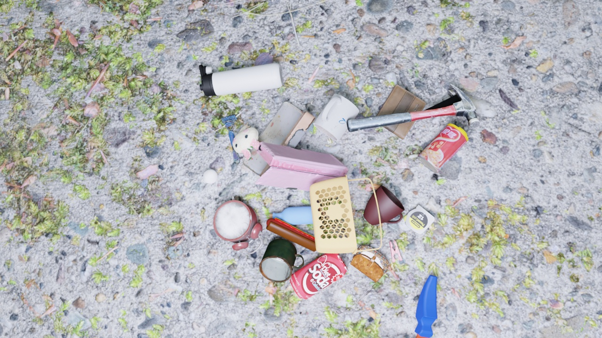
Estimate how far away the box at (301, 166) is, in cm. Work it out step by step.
Endpoints: (259, 154), (347, 168)
Physical span: about 22.7 cm
Span in the image = sqrt((347 - 259)^2 + (168 - 154)^2) = 89 px
Focal length: about 430 px
Distance = focal length * physical span / span in the image = 430 * 22.7 / 89 = 109.7 cm
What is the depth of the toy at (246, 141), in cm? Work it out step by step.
Endpoints: (257, 130), (236, 152)
Physical span: about 8.4 cm
Span in the image = sqrt((257 - 236)^2 + (152 - 130)^2) = 30 px
Distance = focal length * physical span / span in the image = 430 * 8.4 / 30 = 120.4 cm
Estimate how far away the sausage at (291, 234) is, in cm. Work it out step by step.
Endpoints: (266, 221), (315, 245)
Physical span: about 14.2 cm
Span in the image = sqrt((315 - 266)^2 + (245 - 221)^2) = 55 px
Distance = focal length * physical span / span in the image = 430 * 14.2 / 55 = 111.0 cm
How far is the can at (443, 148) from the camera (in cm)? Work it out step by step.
Endpoints: (462, 128), (425, 166)
Physical span: about 13.8 cm
Span in the image = sqrt((462 - 425)^2 + (166 - 128)^2) = 53 px
Distance = focal length * physical span / span in the image = 430 * 13.8 / 53 = 112.0 cm
